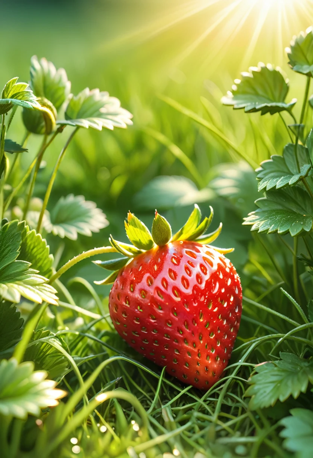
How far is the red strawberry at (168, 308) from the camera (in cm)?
36.7
